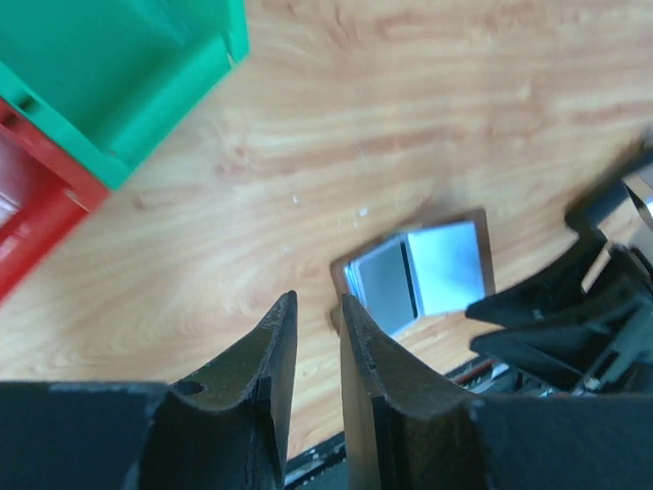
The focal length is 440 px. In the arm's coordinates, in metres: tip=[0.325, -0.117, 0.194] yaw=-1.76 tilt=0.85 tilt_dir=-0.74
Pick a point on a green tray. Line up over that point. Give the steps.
Green tray: pixel (105, 66)
Spot straight below the gripper: (179, 226)
Gap right in the picture: about -0.041 m
Gap up in the picture: about 0.099 m
Picture right, in the arm's axes = (cos(yaw), sin(yaw)) = (cos(-1.76), sin(-1.76)) = (-0.188, -0.982)
Picture up, in the arm's axes = (-sin(yaw), cos(yaw)) = (0.982, -0.188)
Move = gap right * picture right + gap up * picture up = -0.041 * (-0.188, -0.982) + 0.099 * (0.982, -0.188) = (0.105, 0.022) m
New position = tip + move = (0.325, -0.117) + (0.105, 0.022) = (0.430, -0.095) m
Length of the move = sqrt(0.105^2 + 0.022^2) = 0.107 m
Lined up before moving (within 0.02 m)? 0.107 >= 0.02, so no
